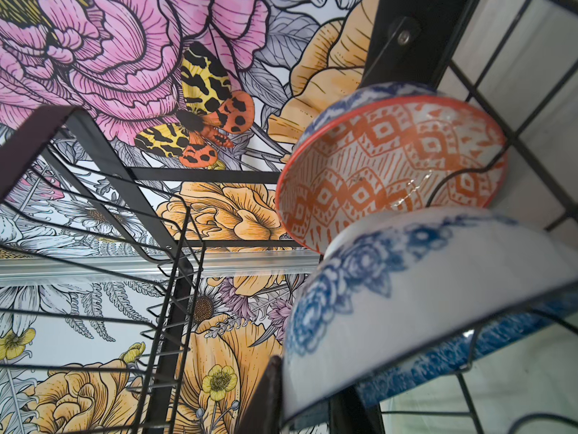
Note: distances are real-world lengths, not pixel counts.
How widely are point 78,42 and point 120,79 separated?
32 millimetres

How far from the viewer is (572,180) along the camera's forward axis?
82mm

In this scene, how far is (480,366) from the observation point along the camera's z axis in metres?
0.12

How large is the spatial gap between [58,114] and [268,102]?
16.7 centimetres

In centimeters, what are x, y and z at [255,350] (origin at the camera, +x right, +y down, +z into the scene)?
(-6.8, 26.1, 50.6)

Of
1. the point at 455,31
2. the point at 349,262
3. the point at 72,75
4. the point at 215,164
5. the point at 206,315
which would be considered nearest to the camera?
the point at 349,262

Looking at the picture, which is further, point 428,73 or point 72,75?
point 72,75

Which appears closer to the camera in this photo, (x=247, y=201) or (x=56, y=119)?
(x=56, y=119)

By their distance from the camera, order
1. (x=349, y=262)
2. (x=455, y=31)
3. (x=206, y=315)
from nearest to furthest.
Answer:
1. (x=349, y=262)
2. (x=455, y=31)
3. (x=206, y=315)

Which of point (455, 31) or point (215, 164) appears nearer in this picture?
point (455, 31)

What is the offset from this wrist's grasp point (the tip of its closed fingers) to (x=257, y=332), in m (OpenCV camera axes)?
(-0.074, 0.179, 0.429)

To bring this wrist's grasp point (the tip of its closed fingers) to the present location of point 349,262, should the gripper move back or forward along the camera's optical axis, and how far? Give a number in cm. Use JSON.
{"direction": "back", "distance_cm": 2.1}

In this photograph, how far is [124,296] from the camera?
0.55 meters

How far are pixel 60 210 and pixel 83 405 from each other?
336mm

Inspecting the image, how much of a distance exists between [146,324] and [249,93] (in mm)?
461

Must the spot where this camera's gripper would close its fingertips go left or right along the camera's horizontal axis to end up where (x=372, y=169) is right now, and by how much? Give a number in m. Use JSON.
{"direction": "right", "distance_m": 0.040}

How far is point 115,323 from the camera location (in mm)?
528

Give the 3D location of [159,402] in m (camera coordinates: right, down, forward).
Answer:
(-0.041, 0.056, 0.079)

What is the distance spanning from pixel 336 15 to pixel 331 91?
6.0 centimetres

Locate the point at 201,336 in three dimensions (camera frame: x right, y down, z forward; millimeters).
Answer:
(-183, 236, 517)

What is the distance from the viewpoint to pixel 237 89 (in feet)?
0.80

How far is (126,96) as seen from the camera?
0.833ft

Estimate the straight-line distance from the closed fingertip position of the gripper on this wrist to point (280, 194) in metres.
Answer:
0.07

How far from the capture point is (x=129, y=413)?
0.219 feet

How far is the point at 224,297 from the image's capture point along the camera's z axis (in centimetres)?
55.6

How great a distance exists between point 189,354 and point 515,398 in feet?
1.76

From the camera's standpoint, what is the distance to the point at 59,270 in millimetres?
558
